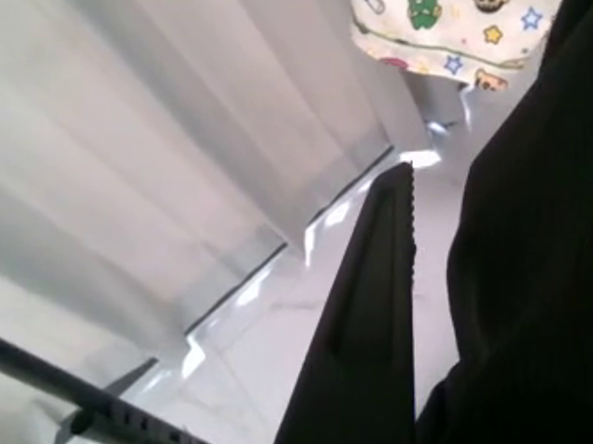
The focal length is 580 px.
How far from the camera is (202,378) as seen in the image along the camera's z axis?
152.4 centimetres

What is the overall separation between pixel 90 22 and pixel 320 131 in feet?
1.993

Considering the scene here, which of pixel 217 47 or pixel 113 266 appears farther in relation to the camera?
pixel 113 266

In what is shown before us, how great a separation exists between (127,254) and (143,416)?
80.6 cm

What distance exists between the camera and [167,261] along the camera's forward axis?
4.769 feet

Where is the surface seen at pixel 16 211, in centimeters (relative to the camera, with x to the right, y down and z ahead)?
(-51.0, -2.1, 117.0)

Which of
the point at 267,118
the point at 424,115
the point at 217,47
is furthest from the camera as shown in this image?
the point at 424,115

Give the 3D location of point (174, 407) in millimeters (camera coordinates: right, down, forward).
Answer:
(-294, 460, 1515)

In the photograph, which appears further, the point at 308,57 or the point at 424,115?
the point at 424,115

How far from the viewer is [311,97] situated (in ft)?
4.578

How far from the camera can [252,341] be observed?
4.977ft

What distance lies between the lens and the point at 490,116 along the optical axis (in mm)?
1541

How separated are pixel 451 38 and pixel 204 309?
108.8 centimetres

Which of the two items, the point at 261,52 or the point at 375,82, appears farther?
the point at 375,82

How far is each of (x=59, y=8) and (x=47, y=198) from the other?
0.371 meters

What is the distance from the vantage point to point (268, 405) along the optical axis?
4.549 feet

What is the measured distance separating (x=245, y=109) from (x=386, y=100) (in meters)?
0.391

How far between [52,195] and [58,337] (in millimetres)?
399

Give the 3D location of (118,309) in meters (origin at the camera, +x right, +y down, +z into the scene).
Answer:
(-0.396, 0.199, 1.413)

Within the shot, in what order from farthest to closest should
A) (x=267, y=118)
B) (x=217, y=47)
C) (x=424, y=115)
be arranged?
(x=424, y=115) → (x=267, y=118) → (x=217, y=47)

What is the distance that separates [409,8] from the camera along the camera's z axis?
0.709m

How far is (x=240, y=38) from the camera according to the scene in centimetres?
120.8

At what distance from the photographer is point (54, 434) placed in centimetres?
155.0
